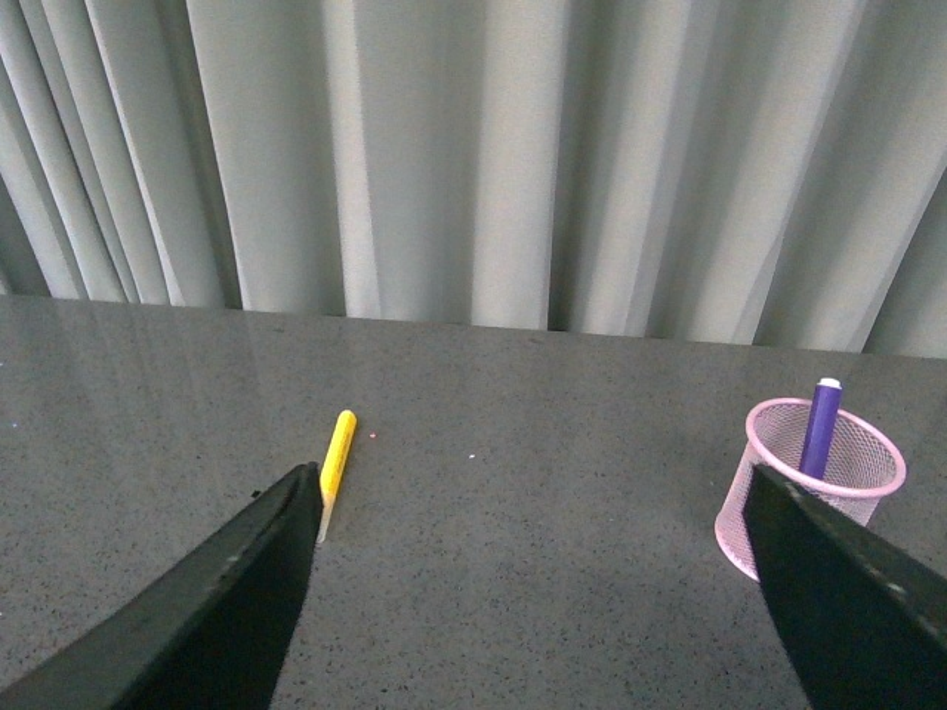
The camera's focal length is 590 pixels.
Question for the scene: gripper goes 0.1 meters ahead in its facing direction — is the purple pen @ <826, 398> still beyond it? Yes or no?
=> yes
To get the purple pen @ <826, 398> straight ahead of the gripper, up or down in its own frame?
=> down
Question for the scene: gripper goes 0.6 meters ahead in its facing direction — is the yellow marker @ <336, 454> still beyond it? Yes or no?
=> no
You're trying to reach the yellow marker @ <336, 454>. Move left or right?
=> left
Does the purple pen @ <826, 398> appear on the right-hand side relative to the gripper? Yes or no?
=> yes
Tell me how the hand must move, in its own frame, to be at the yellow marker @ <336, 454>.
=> left 0.115 meters, down 0.223 meters, forward 0.287 meters
